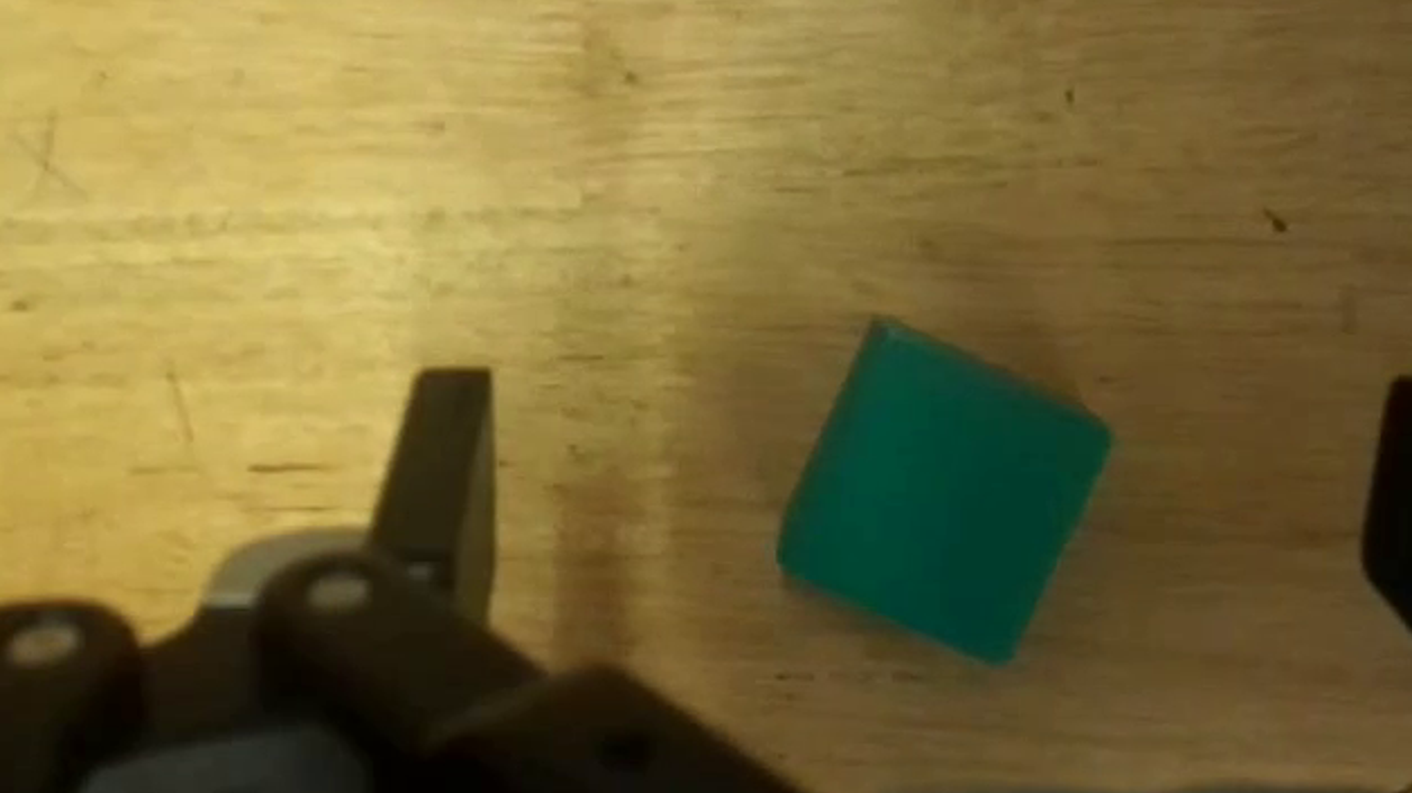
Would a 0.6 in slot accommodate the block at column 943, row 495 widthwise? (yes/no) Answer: no
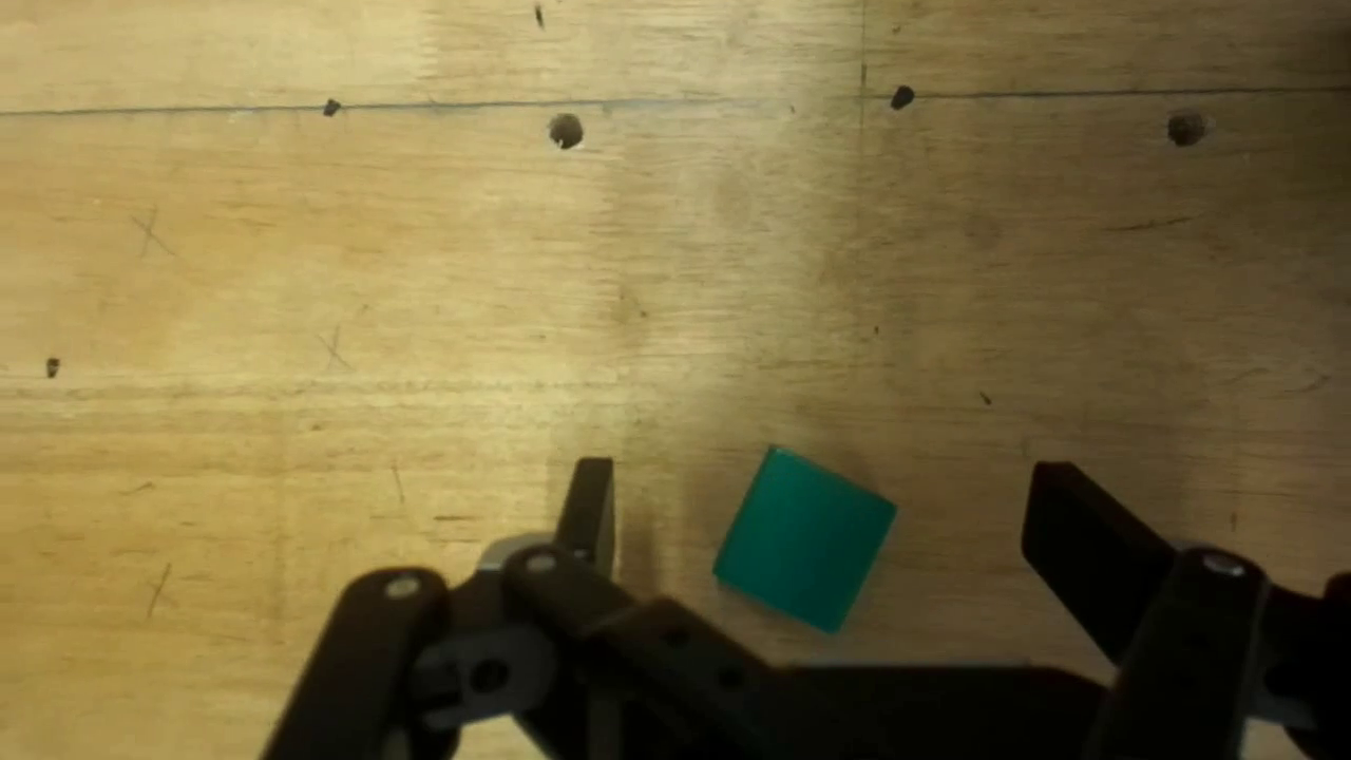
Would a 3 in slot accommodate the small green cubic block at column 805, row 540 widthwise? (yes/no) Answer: yes
